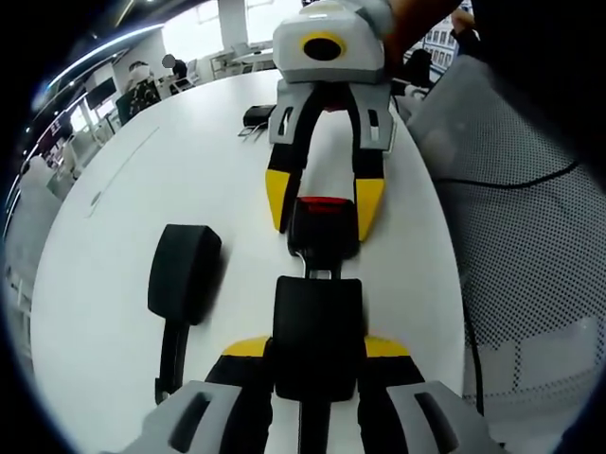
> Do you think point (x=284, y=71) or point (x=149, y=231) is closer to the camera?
It's point (x=284, y=71).
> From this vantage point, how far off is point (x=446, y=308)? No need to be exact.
I'd say 129 mm.
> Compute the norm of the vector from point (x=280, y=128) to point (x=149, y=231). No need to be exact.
Somewhere around 173 mm.
